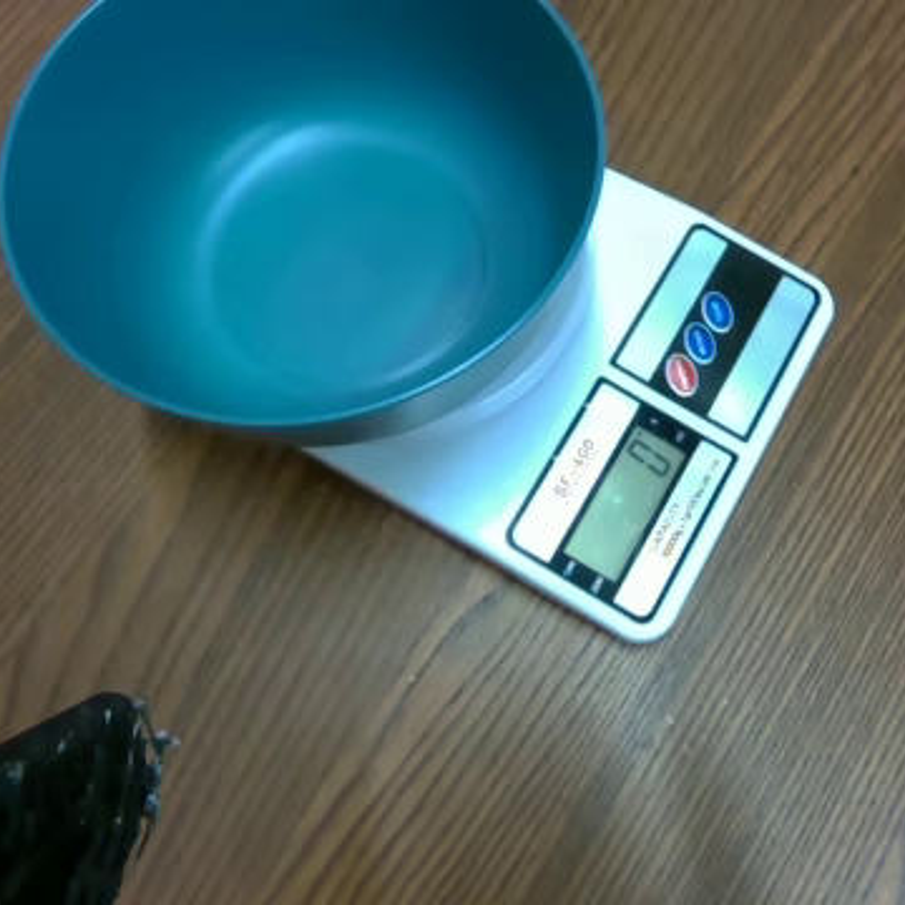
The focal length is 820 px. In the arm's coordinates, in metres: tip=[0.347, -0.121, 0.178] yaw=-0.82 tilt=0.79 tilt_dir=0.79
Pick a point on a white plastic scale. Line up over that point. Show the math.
White plastic scale: at (579, 476)
Going straight down, the gripper lands at: (562, 742)
Error right in the picture ≈ 0.006 m
Error up in the picture ≈ 0.085 m
Picture right, in the arm's axes = (cos(yaw), sin(yaw)) = (cos(-0.82), sin(-0.82)) = (0.682, -0.731)
Picture up, in the arm's axes = (-sin(yaw), cos(yaw)) = (0.731, 0.682)
Move = error right * picture right + error up * picture up = 0.006 * (0.682, -0.731) + 0.085 * (0.731, 0.682) = (0.066, 0.054) m
Goal = tip + move = (0.347, -0.121) + (0.066, 0.054) = (0.413, -0.067) m
Length of the move = sqrt(0.066^2 + 0.054^2) = 0.085 m
Already lined up (within 0.02 m)? 0.085 >= 0.02, so no
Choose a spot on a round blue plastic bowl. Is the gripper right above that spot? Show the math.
Round blue plastic bowl: at (305, 167)
Going straight down, the gripper lands at: (562, 742)
Error right in the picture ≈ -0.092 m
Error up in the picture ≈ 0.193 m
Picture right, in the arm's axes = (cos(yaw), sin(yaw)) = (cos(-0.82), sin(-0.82)) = (0.682, -0.731)
Picture up, in the arm's axes = (-sin(yaw), cos(yaw)) = (0.731, 0.682)
Move = error right * picture right + error up * picture up = -0.092 * (0.682, -0.731) + 0.193 * (0.731, 0.682) = (0.078, 0.199) m
Goal = tip + move = (0.347, -0.121) + (0.078, 0.199) = (0.425, 0.078) m
Length of the move = sqrt(0.078^2 + 0.199^2) = 0.214 m
Lined up (within 0.02 m)? 0.214 >= 0.02, so no
